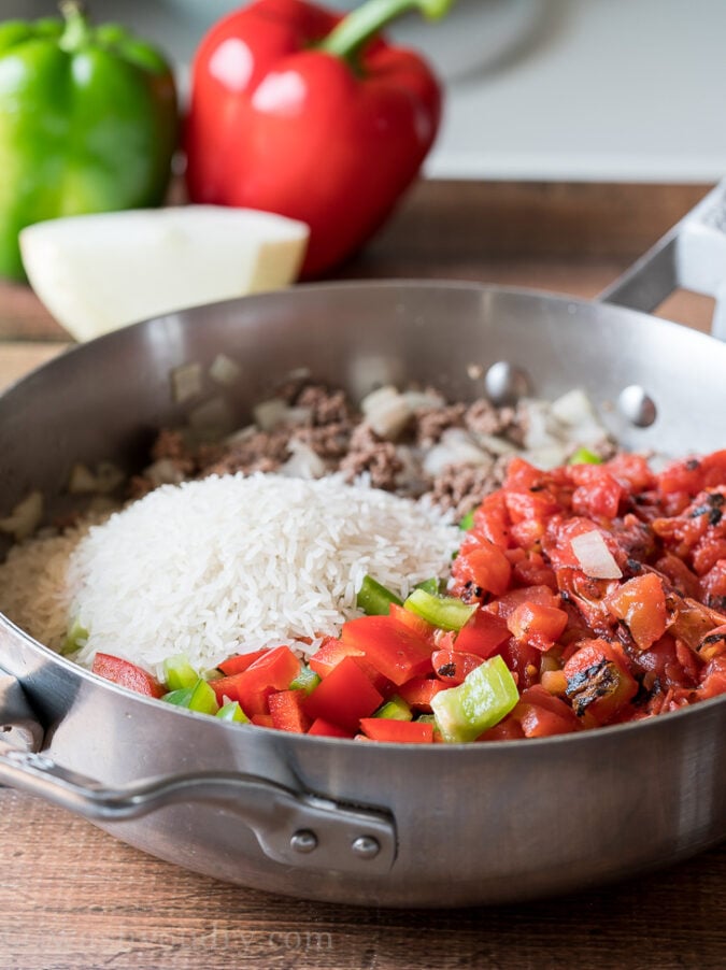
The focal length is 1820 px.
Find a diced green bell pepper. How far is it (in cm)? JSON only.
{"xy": [475, 702], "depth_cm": 53.6}
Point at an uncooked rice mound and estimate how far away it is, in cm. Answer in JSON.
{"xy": [244, 565], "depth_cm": 61.3}
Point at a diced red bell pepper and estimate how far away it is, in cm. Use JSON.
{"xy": [259, 681], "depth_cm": 55.7}
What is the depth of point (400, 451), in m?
0.75
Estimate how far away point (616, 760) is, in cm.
49.0
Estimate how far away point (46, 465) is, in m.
0.70
